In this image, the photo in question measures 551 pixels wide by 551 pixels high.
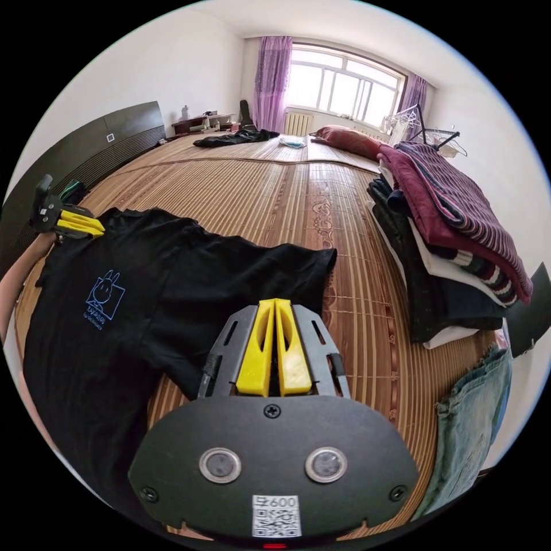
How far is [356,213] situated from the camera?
436 mm

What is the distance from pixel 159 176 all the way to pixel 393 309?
45.59 inches

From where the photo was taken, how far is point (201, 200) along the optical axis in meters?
0.487

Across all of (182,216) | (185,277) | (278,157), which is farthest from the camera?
(278,157)

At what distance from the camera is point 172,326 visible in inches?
9.84

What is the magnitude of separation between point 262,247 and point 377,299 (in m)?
0.268

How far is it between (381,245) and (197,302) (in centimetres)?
46.2

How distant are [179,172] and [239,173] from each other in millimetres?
360

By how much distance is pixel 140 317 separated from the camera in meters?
0.250

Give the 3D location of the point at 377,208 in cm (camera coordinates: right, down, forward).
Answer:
(29.3, -21.1, 37.8)

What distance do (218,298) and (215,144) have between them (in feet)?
4.533

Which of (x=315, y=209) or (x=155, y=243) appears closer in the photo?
(x=155, y=243)

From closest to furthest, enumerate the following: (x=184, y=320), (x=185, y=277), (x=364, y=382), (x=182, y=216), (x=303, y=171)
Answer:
(x=364, y=382) < (x=184, y=320) < (x=185, y=277) < (x=182, y=216) < (x=303, y=171)

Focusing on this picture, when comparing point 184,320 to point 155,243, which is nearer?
point 184,320

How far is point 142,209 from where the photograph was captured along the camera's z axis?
1.504 feet

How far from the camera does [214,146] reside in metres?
0.969

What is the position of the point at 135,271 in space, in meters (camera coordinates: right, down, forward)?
(-0.349, -0.028, 0.310)

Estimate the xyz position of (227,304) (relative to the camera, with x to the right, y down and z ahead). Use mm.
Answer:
(-86, 40, 280)

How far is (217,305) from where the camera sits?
0.279m

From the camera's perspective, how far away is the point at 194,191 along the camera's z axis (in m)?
0.519

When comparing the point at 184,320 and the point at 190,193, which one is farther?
the point at 190,193

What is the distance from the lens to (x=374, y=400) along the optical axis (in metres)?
0.183

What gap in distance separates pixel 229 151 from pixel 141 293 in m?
1.099
